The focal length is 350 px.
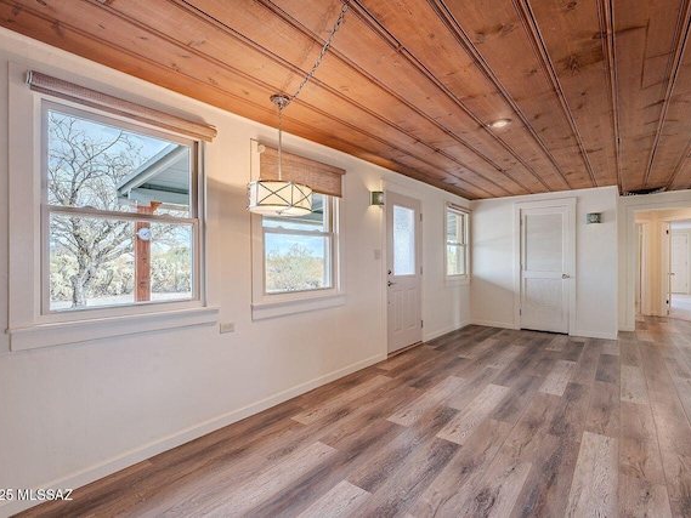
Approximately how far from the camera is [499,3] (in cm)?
142

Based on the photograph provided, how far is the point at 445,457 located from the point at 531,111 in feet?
7.82

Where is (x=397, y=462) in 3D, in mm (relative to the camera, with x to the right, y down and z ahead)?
(313, 1213, 2059)

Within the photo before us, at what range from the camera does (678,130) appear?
275 centimetres

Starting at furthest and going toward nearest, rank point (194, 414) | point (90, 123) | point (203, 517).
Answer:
point (194, 414), point (90, 123), point (203, 517)

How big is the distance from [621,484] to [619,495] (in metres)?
0.11

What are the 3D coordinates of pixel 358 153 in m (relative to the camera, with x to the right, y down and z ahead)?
(0.14, -1.07, 3.52)

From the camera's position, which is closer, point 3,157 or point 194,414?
point 3,157

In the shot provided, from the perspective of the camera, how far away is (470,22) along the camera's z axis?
1533 mm

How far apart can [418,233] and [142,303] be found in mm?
3455

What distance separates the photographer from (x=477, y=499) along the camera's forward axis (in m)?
1.73

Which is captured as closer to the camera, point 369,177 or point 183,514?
point 183,514

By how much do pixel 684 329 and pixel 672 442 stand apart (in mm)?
4819

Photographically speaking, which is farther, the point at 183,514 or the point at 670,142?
the point at 670,142

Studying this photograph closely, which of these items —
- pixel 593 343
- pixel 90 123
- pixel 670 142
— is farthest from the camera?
pixel 593 343

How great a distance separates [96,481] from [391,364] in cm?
272

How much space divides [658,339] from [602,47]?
5.11 m

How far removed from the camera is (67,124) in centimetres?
192

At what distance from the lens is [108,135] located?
2.05m

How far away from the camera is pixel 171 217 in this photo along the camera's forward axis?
2.29m

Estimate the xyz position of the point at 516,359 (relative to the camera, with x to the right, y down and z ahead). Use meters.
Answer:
(2.00, 1.17, 3.98)

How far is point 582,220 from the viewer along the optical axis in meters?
5.12

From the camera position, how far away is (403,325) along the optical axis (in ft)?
14.6
